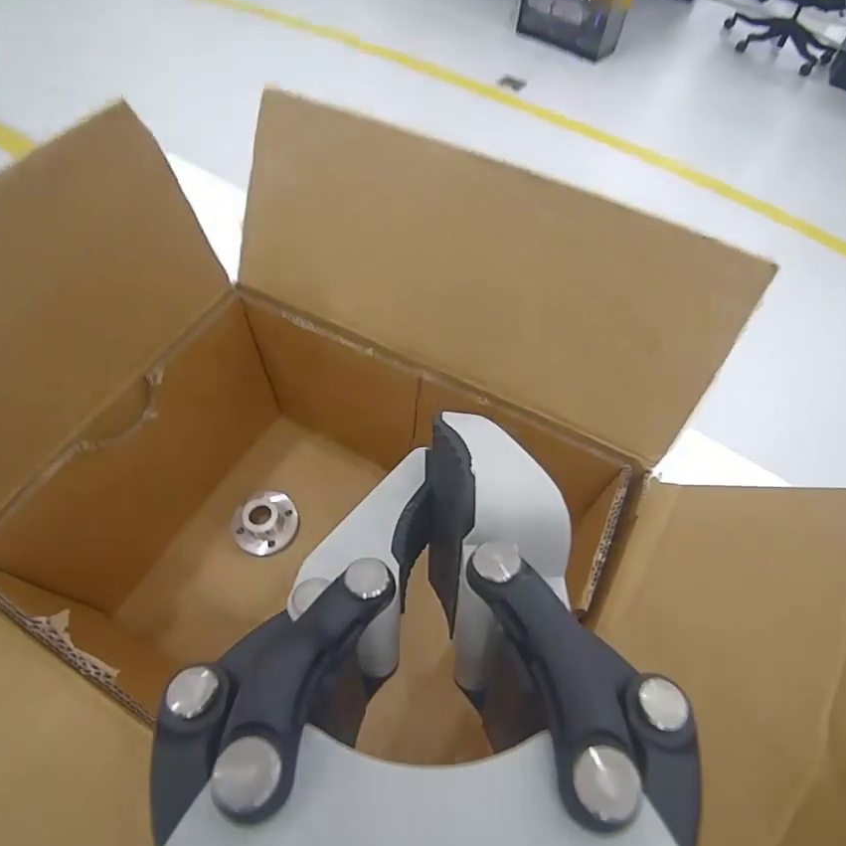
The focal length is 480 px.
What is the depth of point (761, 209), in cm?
174.9
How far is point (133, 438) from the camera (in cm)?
30.6
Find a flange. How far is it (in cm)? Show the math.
Pixel: (266, 524)
Edge pixels: (241, 549), (291, 499)
Size in pixels = √((291 - 241)² + (549 - 499)²) = 71 px
Real size ≈ 5.6 cm
Distance = focal length · real size / size in pixels = 480 · 5.6 / 71 = 37.9 cm
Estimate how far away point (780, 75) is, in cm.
239.2
